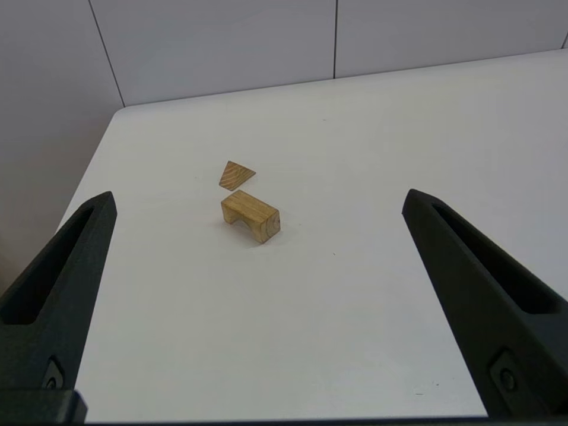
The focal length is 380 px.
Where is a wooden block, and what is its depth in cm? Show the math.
Location: (243, 208)
Endpoints: (224, 199), (277, 231)
Size in the image = √((277 - 224)² + (231 - 199)²) = 62 px
Real size ≈ 6.8 cm
Distance from the camera = focal length · real size / size in the image = 380 · 6.8 / 62 = 41.7 cm
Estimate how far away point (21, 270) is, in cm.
102.4
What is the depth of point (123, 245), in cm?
43.2
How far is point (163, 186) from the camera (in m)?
0.509
